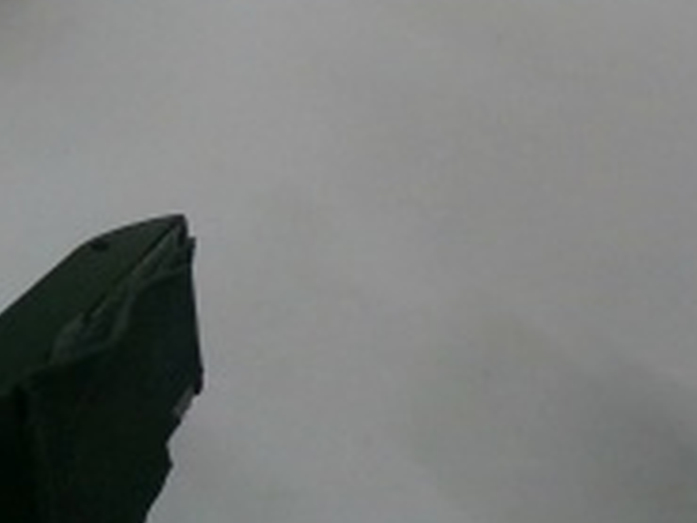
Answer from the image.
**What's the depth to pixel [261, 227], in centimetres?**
Depth: 15.5 centimetres.

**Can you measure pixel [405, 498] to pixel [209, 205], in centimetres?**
About 6.6 centimetres apart.

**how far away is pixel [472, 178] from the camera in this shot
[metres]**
About 0.152 metres.

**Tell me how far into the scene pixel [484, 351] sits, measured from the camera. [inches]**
It's 5.4 inches away.

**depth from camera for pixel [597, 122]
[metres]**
0.153 metres from the camera.

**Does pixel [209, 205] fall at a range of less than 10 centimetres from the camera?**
Nope

